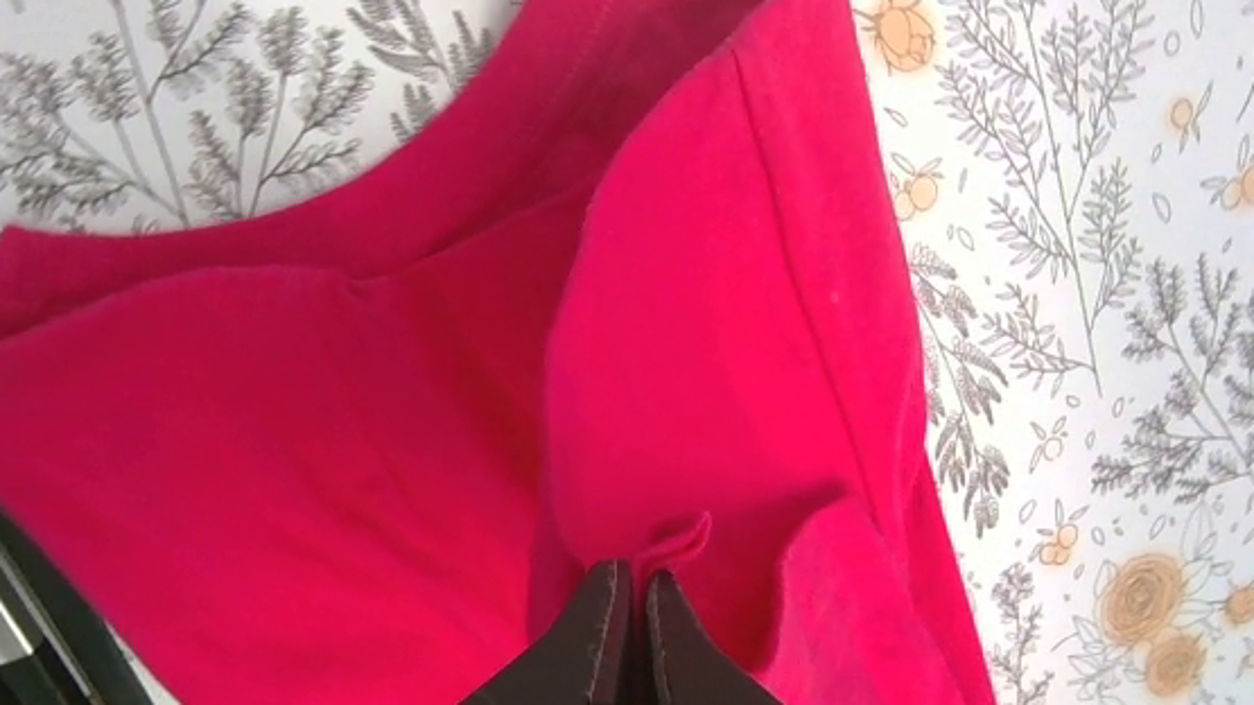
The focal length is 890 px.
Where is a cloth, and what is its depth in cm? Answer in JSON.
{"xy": [328, 441], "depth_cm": 24.4}
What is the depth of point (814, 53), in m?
0.236
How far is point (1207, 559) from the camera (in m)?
0.350
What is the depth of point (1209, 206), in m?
0.301
